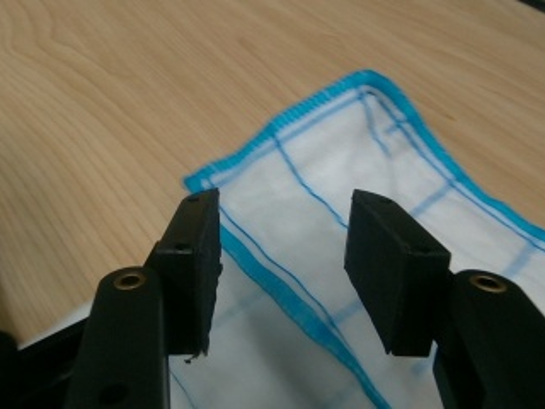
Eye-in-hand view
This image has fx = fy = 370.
For point 271,210 versus point 426,55, the deeper object is point 426,55.
Of the cloth @ 365,169 and point 135,212, the more remote from the camera is the cloth @ 365,169.
Weighing point 361,372 against point 527,224 for camera distance, the nearer is point 361,372.
Looking through the camera, point 101,63 is about 0.230 m away.
In camera coordinates, point 128,106 has a depth of 0.211 m.
